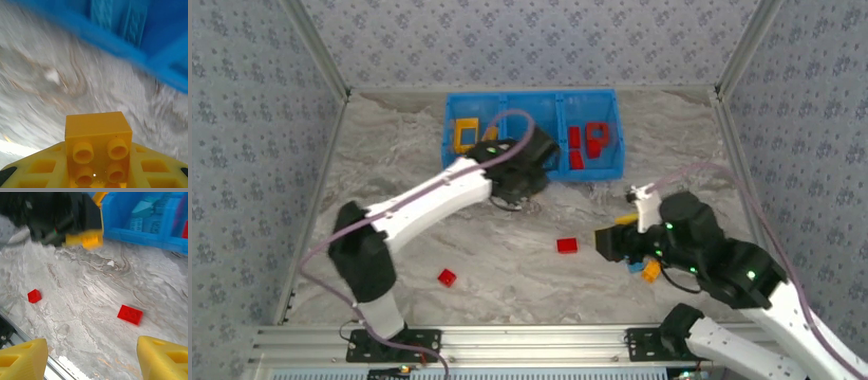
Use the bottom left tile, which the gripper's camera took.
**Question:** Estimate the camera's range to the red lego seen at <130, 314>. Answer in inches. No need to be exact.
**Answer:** 13 inches.

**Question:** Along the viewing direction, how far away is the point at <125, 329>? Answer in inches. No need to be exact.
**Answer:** 14 inches.

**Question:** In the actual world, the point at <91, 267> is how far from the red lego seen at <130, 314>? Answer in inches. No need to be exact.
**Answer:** 7 inches.

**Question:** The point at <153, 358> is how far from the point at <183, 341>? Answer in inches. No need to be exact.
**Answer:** 11 inches.

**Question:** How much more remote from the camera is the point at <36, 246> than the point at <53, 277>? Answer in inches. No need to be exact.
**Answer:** 4 inches.

